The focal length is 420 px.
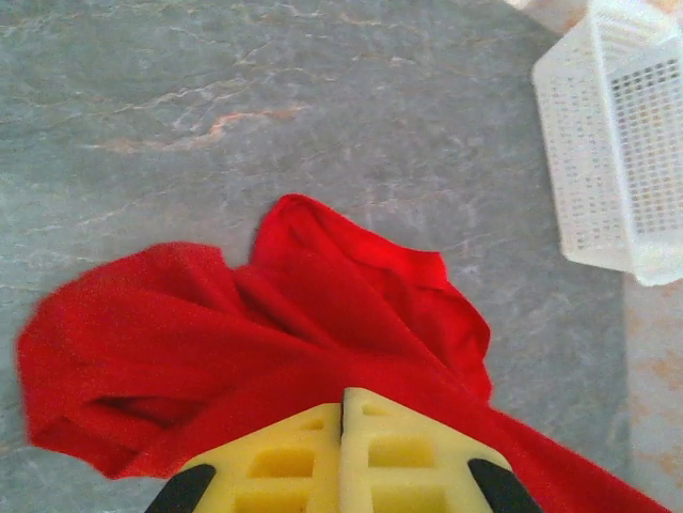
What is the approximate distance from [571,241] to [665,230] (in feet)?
0.673

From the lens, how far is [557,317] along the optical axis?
0.562 m

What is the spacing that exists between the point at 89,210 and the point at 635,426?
0.826m

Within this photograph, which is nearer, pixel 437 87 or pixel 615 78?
pixel 437 87

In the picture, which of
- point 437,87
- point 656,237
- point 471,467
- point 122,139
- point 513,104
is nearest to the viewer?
point 471,467

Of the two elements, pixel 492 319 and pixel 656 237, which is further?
pixel 656 237

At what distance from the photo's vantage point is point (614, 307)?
64.0 cm

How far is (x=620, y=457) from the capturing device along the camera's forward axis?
613 mm

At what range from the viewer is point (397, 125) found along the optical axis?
1.455ft

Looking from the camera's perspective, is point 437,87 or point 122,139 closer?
point 122,139

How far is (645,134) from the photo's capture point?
641 mm

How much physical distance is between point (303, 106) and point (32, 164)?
21.8 centimetres

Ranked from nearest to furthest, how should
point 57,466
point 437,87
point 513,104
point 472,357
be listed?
point 57,466 < point 472,357 < point 437,87 < point 513,104

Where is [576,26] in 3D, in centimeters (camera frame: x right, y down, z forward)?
(28.4, -27.3, 49.1)

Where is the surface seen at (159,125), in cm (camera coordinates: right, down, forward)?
(-13.5, -10.1, 31.9)

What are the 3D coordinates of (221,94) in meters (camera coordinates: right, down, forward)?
(-0.095, -0.135, 0.346)

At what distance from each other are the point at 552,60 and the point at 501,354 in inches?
14.94

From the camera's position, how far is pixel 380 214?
0.422 metres

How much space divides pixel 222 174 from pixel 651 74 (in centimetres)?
66.8

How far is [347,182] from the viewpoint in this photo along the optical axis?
404mm

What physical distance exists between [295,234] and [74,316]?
0.568 feet

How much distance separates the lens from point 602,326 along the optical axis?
0.619 metres

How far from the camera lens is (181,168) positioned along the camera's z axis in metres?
0.325
